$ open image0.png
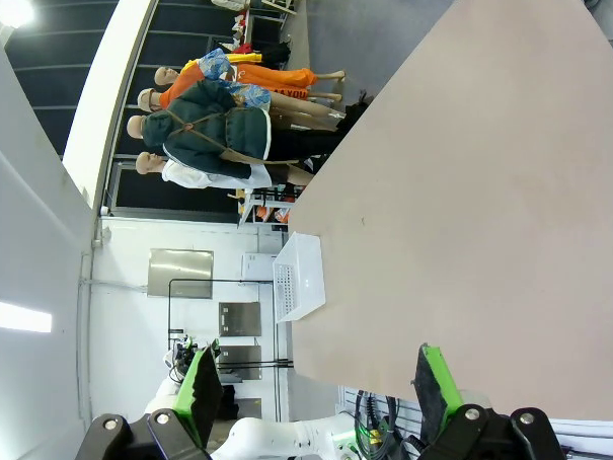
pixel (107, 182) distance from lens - 4.21 meters
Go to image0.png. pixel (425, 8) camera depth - 1.88 meters
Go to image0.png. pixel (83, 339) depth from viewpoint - 3.44 meters
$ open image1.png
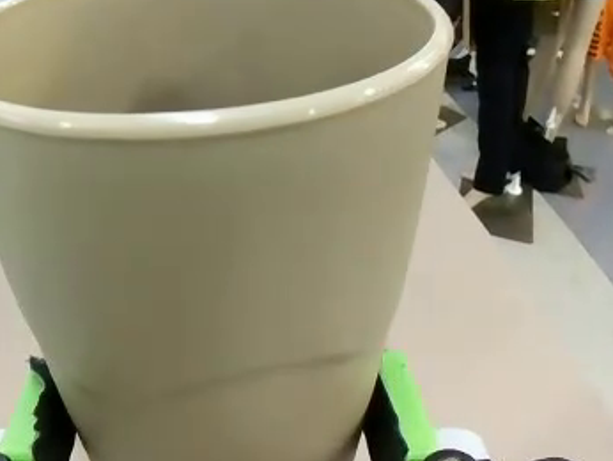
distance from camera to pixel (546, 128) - 2.27 meters
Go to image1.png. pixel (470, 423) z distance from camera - 0.50 meters
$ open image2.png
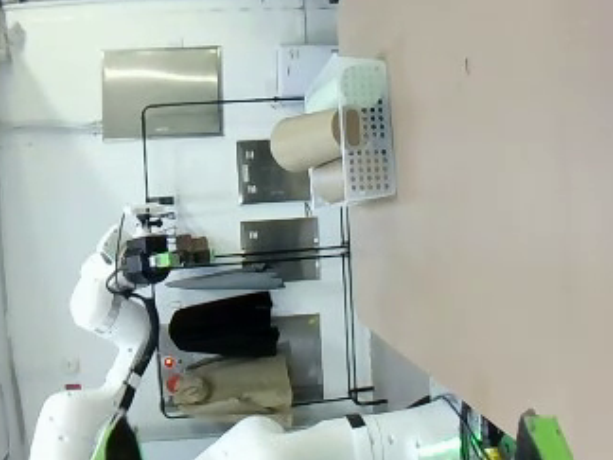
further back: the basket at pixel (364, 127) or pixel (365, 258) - pixel (365, 258)
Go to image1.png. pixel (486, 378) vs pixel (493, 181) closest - pixel (486, 378)
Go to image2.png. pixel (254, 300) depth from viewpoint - 4.31 meters
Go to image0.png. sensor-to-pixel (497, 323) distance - 0.40 meters
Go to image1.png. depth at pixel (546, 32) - 2.06 meters
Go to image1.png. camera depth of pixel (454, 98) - 2.90 meters
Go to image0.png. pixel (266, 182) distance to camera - 2.70 meters
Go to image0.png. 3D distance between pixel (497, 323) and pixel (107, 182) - 4.77 meters
